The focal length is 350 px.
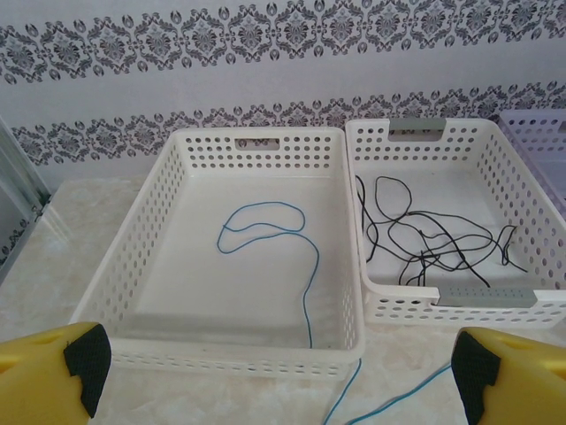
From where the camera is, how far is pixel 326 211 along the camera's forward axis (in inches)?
19.38

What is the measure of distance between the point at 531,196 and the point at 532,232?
42 millimetres

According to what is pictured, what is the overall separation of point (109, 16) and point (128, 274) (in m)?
0.315

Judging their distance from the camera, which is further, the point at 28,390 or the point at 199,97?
the point at 199,97

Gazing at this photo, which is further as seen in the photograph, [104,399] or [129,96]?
[129,96]

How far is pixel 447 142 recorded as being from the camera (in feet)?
1.683

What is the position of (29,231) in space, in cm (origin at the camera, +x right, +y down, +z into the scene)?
(-37.9, 2.5, 52.7)

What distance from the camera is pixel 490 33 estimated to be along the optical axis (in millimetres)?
465

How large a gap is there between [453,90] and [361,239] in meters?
0.326

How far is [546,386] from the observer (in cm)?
6.4

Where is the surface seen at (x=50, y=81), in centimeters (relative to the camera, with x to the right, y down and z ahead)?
(-31.0, -18.3, 47.2)

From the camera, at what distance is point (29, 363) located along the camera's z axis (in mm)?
69

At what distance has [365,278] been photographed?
1.032 feet

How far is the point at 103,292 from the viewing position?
13.44 inches

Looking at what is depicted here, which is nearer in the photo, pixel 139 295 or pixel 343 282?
pixel 343 282

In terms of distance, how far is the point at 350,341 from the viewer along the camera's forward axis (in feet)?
1.009

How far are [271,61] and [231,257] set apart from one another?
0.885ft
